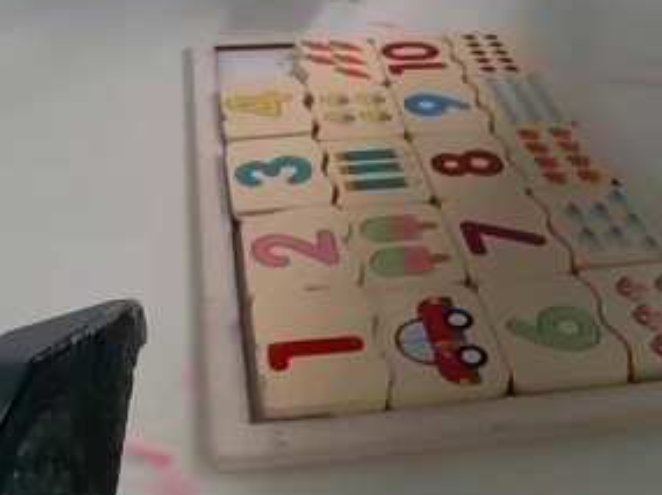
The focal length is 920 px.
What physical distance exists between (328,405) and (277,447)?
14mm

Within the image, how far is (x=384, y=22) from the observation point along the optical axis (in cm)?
36.5

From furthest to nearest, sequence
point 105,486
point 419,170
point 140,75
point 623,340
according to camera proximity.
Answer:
point 140,75, point 419,170, point 623,340, point 105,486

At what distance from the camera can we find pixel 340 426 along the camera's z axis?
0.19 meters

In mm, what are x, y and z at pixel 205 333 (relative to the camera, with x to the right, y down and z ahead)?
(-29, 20, 214)

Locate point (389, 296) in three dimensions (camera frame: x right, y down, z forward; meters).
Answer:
(0.014, 0.012, 0.221)

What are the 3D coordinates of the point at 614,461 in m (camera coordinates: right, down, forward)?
(0.059, 0.044, 0.188)

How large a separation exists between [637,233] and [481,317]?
0.198ft

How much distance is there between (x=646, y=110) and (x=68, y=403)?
27.6 cm

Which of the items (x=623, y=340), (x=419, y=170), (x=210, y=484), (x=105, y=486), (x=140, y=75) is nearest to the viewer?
(x=105, y=486)

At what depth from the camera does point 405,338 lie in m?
0.21

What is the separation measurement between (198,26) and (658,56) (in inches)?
7.02

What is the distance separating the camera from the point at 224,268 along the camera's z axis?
232 mm

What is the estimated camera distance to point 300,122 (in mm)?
290

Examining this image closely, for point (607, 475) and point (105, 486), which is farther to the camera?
point (607, 475)

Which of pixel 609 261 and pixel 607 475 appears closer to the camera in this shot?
pixel 607 475

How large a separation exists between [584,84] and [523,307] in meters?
0.14

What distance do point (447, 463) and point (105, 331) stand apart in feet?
0.38

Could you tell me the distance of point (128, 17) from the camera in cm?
36.0

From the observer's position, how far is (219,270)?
0.23 meters

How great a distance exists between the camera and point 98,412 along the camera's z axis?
3.42 inches

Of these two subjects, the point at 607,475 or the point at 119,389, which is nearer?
the point at 119,389

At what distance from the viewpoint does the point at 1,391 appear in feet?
0.23
